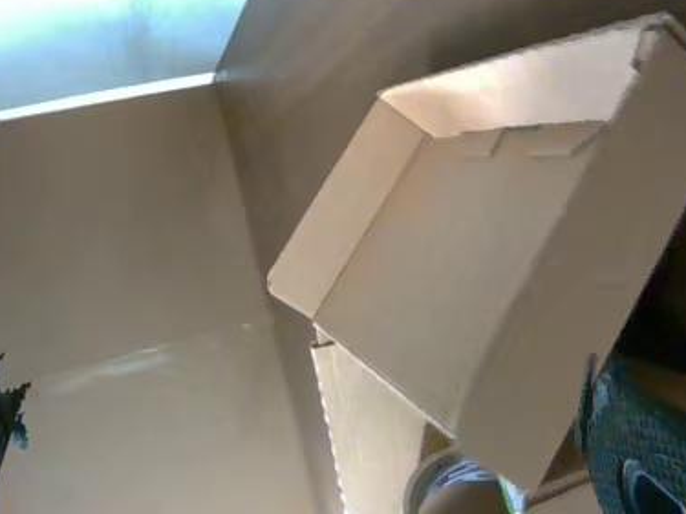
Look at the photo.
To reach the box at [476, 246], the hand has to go right.
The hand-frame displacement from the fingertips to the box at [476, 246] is 0.075 m right, 0.058 m down and 0.147 m forward.
